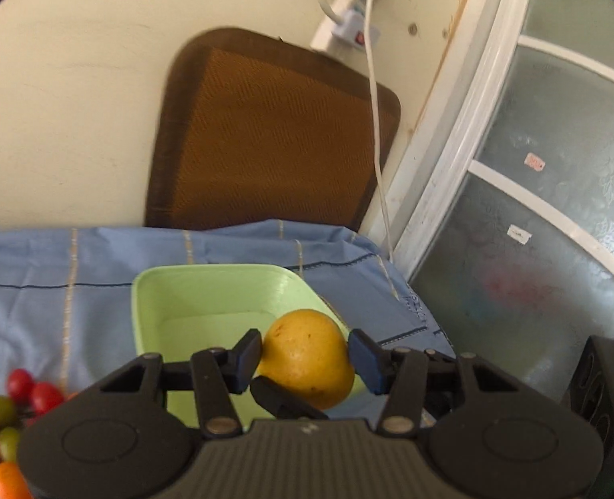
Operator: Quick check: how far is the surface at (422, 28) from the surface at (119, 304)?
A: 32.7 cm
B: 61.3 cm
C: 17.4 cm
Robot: B
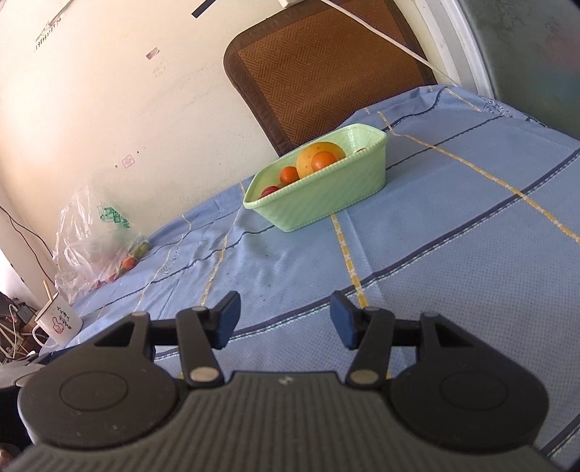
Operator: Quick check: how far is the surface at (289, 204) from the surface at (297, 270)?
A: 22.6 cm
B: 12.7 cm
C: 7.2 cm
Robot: C
